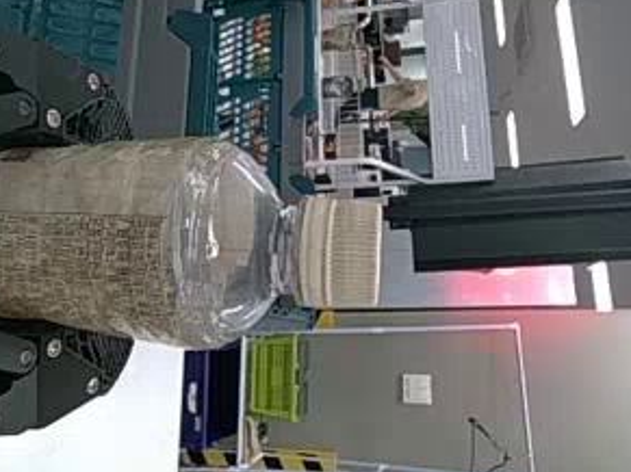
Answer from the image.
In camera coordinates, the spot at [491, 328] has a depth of 2.09 m.
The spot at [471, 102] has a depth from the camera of 1.60 m.
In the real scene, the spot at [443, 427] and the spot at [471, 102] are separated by 1.35 m, point to point.
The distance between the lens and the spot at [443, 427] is 2.04 m.
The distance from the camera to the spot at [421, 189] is 1.59 m.
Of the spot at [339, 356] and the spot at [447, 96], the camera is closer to the spot at [447, 96].
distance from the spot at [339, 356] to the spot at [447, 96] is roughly 1.25 m
